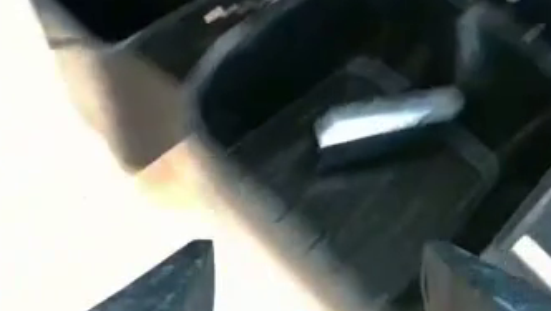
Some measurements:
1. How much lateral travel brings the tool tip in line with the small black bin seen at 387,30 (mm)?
37 millimeters to the right
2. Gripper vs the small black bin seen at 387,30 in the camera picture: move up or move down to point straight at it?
up
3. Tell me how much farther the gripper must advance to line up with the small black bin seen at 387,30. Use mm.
about 125 millimeters
